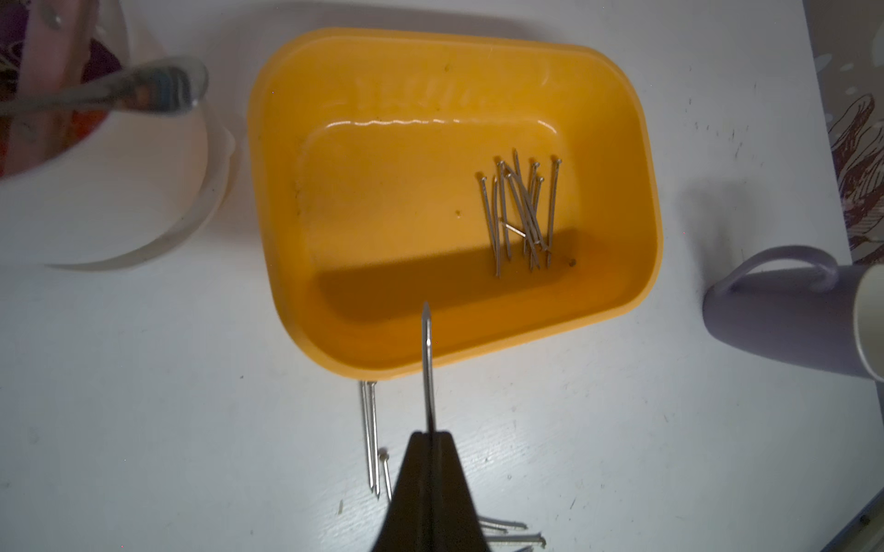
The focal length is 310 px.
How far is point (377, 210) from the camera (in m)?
0.21
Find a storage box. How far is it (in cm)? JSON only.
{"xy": [623, 191], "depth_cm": 22.3}
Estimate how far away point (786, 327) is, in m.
0.25
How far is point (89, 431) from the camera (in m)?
0.17
